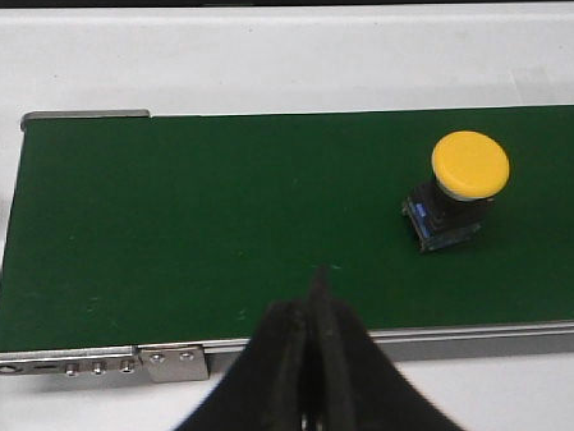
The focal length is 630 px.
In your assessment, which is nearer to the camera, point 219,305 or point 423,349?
point 219,305

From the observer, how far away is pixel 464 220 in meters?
0.339

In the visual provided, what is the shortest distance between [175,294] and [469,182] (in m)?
0.169

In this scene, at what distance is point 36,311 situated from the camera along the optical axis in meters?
0.343

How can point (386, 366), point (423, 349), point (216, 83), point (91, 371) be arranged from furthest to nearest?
1. point (216, 83)
2. point (423, 349)
3. point (91, 371)
4. point (386, 366)

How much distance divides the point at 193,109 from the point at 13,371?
235 millimetres

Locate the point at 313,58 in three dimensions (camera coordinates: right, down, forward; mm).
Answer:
(22, -131, 520)

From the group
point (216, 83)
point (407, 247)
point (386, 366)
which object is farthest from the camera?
point (216, 83)

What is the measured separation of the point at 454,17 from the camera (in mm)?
548

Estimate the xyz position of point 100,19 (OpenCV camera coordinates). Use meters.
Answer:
(-0.156, -0.164, 0.527)

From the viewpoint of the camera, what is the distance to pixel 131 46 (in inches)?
20.29

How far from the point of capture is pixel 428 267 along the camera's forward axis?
0.361 metres

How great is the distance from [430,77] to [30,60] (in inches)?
12.72

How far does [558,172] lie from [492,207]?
0.053m

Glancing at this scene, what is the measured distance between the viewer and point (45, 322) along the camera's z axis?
0.340 metres

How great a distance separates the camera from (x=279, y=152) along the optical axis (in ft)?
1.299

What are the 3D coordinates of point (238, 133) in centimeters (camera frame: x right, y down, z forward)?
(-3.1, -5.3, 40.1)

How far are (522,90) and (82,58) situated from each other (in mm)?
360

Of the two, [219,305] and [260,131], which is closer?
[219,305]

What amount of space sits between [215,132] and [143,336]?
0.137 meters

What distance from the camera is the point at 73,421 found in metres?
0.383

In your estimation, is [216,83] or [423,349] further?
[216,83]

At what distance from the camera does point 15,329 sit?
33.9 cm
